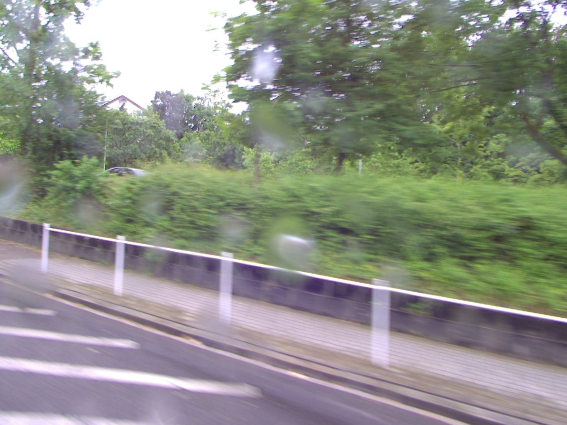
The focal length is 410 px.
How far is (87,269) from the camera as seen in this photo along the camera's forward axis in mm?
8249

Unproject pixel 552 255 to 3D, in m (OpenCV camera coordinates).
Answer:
(4.32, 0.68, 7.03)

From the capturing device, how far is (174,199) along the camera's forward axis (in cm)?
900

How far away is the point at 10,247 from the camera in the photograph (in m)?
10.0

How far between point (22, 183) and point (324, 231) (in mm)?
9522

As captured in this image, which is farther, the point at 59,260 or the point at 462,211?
the point at 59,260

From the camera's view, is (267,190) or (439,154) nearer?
(267,190)

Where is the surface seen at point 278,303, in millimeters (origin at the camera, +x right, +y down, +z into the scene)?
(-86, 1545, 7211)

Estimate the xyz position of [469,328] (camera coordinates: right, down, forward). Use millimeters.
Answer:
(2691, 1633, 6194)

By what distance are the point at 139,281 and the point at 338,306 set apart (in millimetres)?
3834

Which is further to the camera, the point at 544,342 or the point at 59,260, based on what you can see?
the point at 59,260

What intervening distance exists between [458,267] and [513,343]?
1304 millimetres

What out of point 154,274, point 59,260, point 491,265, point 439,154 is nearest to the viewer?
point 491,265

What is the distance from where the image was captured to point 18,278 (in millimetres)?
6922

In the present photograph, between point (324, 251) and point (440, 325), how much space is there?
7.30 feet

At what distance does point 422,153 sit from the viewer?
37.2 feet

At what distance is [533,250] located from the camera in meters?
6.73

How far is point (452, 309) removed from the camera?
20.6 feet

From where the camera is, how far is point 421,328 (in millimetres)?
6368

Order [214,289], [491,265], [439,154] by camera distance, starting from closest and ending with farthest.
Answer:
[491,265] < [214,289] < [439,154]

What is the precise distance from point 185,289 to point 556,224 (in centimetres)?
634

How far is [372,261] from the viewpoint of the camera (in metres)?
7.32

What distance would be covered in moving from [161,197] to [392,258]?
537 cm
